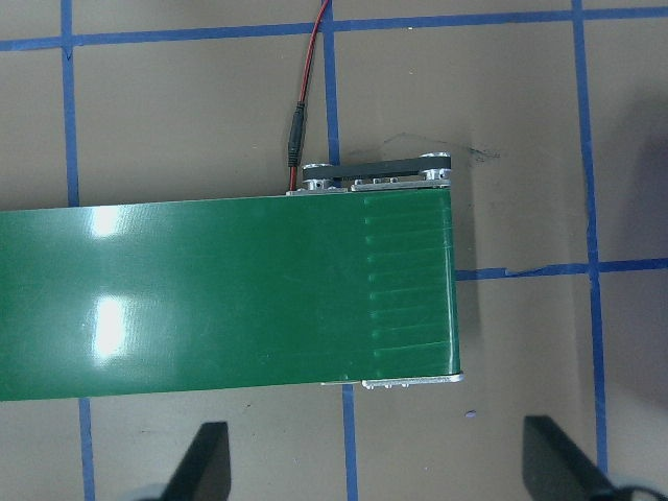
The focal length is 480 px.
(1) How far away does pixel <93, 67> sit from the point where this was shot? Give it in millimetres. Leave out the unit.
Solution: 444
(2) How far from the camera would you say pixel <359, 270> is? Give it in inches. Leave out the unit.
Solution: 15.1
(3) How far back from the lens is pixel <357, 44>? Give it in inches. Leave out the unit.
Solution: 17.7
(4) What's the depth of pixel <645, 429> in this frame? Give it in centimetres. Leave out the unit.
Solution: 45.7
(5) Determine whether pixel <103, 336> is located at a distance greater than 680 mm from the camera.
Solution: no
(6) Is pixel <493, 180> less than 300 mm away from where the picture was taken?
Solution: no
